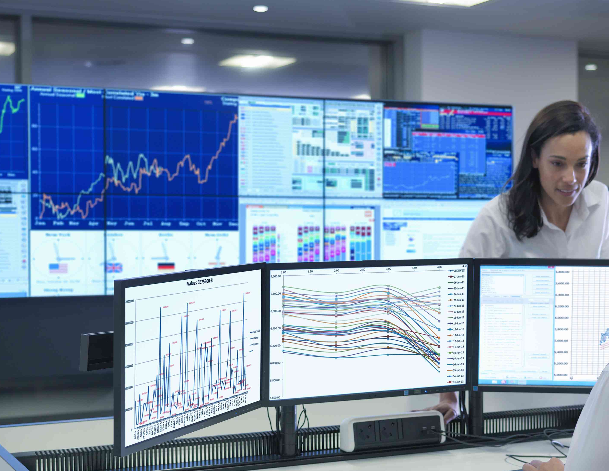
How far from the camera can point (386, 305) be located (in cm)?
205

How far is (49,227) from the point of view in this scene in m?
4.62

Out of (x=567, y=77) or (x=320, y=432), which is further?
(x=567, y=77)

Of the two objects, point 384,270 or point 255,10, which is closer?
point 384,270

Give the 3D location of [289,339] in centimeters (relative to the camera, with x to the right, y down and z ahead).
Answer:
(-3, 22, 197)

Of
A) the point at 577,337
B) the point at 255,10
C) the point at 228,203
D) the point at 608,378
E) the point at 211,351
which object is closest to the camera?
the point at 608,378

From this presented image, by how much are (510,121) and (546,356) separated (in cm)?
376

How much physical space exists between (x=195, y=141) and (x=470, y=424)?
3.01m

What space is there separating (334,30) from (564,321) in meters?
4.56

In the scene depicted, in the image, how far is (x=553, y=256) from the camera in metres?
2.62

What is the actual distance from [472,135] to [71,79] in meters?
2.49

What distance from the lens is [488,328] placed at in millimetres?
2140

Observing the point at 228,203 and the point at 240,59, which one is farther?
the point at 240,59

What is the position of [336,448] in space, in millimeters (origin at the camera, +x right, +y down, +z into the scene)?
(72, 476, 2077)

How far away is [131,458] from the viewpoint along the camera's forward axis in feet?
6.28

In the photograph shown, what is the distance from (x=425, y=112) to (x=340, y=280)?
11.6ft

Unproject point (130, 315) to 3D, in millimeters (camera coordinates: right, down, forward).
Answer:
(-302, 140, 1635)

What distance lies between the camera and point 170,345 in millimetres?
1718

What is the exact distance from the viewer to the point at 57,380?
16.9ft

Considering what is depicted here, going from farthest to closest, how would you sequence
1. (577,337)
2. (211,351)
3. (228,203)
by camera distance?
1. (228,203)
2. (577,337)
3. (211,351)

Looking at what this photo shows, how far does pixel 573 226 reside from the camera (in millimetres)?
2620

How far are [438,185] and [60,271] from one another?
216 cm

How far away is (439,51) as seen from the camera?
250 inches
